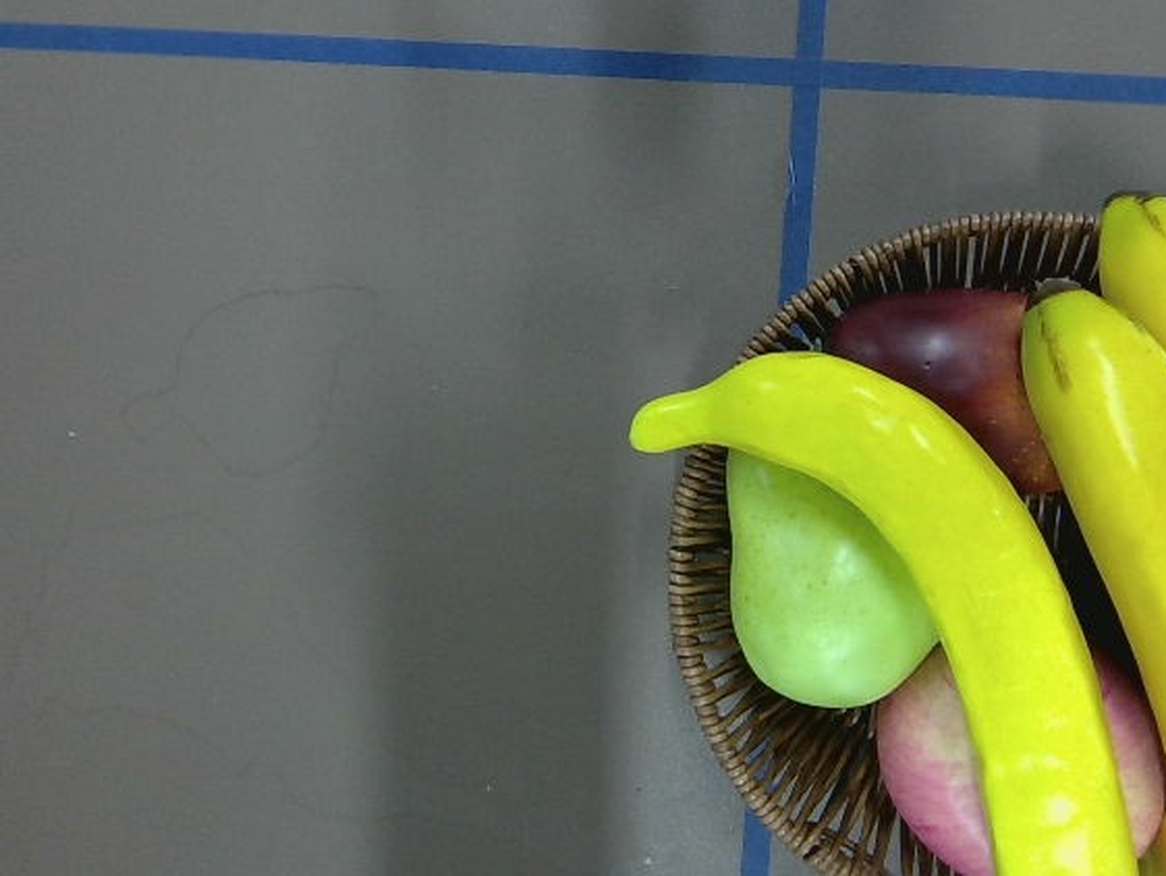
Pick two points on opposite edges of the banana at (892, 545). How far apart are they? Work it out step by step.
Physical size ~ 15.4 cm
Edges: (737, 365), (1125, 817)
Size in the image = sqrt((1125 - 737)**2 + (817 - 365)**2) = 596 px
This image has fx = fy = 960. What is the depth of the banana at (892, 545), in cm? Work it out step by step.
Depth = focal length * physical size / size in the image = 960 * 15.4 / 596 = 24.8 cm
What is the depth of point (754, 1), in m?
0.358
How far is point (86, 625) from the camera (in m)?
0.365
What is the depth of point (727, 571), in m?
0.323
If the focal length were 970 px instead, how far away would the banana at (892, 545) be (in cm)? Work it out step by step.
Depth = focal length * physical size / size in the image = 970 * 15.4 / 596 = 25.1 cm
